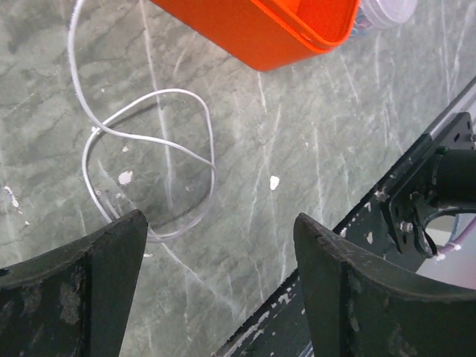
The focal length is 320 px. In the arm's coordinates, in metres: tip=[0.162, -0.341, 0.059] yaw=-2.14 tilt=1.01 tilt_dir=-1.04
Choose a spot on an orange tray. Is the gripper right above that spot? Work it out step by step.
Orange tray: at (273, 33)
Where the gripper would land: (172, 207)
Offset right in the picture ≈ 0.037 m
Offset up in the picture ≈ 0.095 m
Picture right, in the arm's axes = (cos(yaw), sin(yaw)) = (cos(-2.14), sin(-2.14)) = (-0.539, -0.842)
Picture up, in the arm's axes = (-sin(yaw), cos(yaw)) = (0.842, -0.539)
Move = offset right · picture right + offset up · picture up = 0.037 · (-0.539, -0.842) + 0.095 · (0.842, -0.539) = (0.060, -0.082) m
New position = tip + move = (0.162, -0.341) + (0.060, -0.082) = (0.222, -0.423) m
Length of the move = √(0.060² + (-0.082)²) = 0.102 m
Lined up (within 0.02 m)? 0.102 ≥ 0.02, so no
